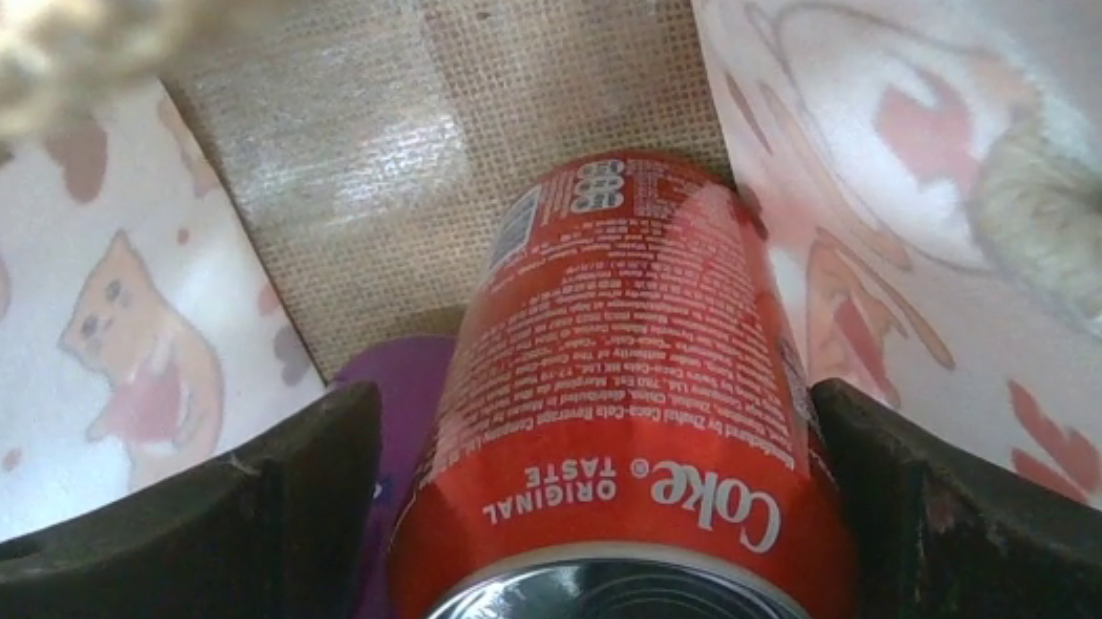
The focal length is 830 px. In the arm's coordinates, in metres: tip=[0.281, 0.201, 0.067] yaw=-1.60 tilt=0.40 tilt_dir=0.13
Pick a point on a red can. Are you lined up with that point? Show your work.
Red can: pixel (622, 552)
Going straight down, the gripper lands at: (595, 398)
Gap right in the image: about 0.007 m
Gap up in the image: about 0.020 m, ignoring height (the point only appears below the landing spot because of the viewpoint)
Image right, in the arm's axes = (cos(yaw), sin(yaw)) = (cos(-1.60), sin(-1.60)) = (-0.029, -1.000)
Image up, in the arm's axes = (-sin(yaw), cos(yaw)) = (1.000, -0.029)
Move = gap right * image right + gap up * image up = 0.007 * (-0.029, -1.000) + 0.020 * (1.000, -0.029) = (0.020, -0.008) m
Target = tip + move = (0.281, 0.201) + (0.020, -0.008) = (0.301, 0.193) m
Distance to move = sqrt(0.020^2 + (-0.008)^2) = 0.022 m
Lined up (within 0.02 m)? 0.022 >= 0.02, so no
